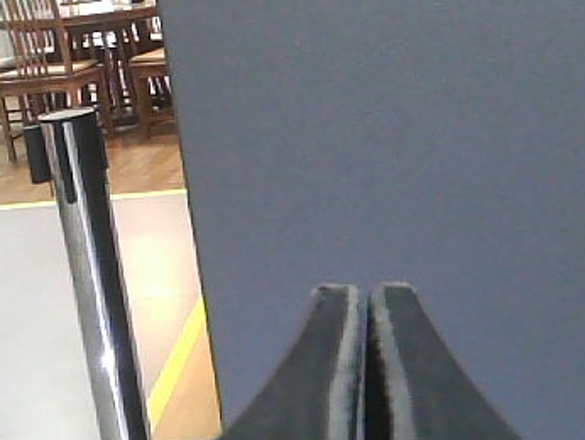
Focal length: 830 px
How far back from the lens is the surface at x=330, y=48 (centimeters)?
=> about 46.6 cm
Please report the distance between the lens and the surface at x=288, y=19. Measure in centimeters.
=> about 46.7 cm
What's the distance from my viewpoint to the surface at x=509, y=390 (centimeters)?
=> about 51.3 cm
i need the depth for the dark grey door located at x=486, y=63
Measure in centimeters.
=> about 45.5 cm
which one closer to camera, the surface at x=420, y=388 or the surface at x=472, y=364?
=> the surface at x=420, y=388
What's the as-the-crow-flies distance from the surface at x=420, y=388 to the dark grey door located at x=486, y=63 (centimeters)?
=> about 39.1 cm
